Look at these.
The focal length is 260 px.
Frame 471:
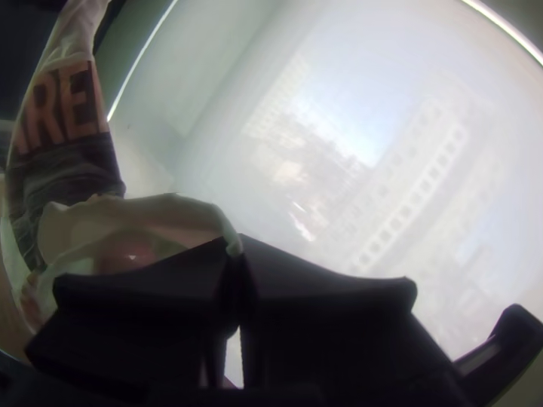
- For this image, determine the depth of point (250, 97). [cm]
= 73.5
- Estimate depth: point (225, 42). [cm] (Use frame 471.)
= 75.8
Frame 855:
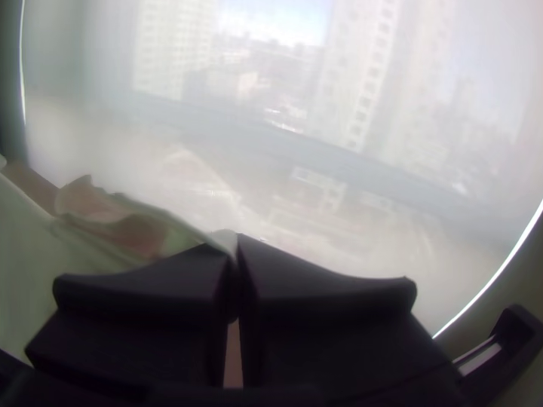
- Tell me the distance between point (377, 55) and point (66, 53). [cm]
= 83.6
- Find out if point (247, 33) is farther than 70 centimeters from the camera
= No.
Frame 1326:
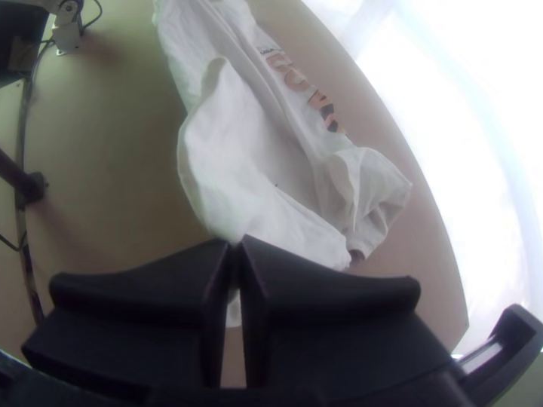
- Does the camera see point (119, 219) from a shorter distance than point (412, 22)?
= Yes.
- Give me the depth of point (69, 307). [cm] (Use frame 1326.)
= 3.5
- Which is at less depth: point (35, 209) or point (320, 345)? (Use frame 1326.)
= point (320, 345)
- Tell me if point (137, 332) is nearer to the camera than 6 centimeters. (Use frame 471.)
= Yes.
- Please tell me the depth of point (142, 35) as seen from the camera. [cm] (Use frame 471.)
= 94.4
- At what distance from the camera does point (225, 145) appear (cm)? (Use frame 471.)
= 77.4
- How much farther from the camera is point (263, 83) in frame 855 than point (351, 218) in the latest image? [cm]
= 11.5
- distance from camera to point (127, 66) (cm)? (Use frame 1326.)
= 36.6
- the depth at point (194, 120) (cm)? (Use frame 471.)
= 81.8
